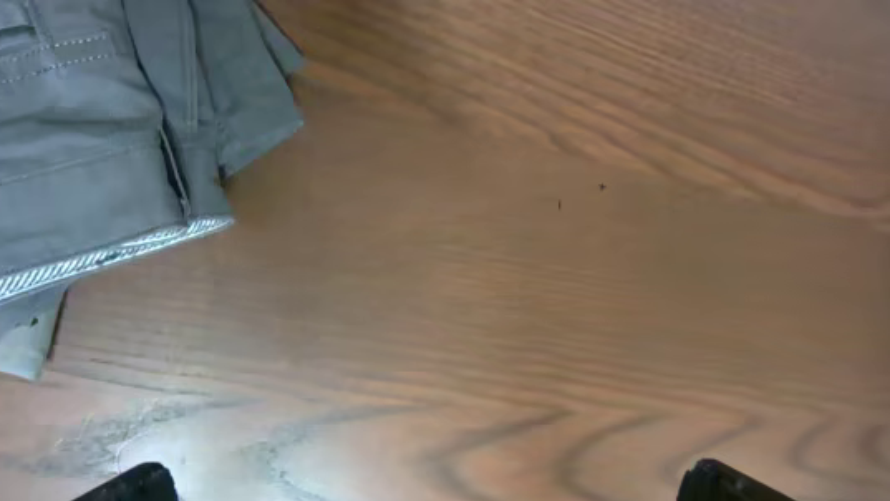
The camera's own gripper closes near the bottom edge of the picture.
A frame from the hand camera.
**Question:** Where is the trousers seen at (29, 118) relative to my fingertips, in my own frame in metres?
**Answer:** left: 0.168 meters, up: 0.042 meters and forward: 0.163 meters

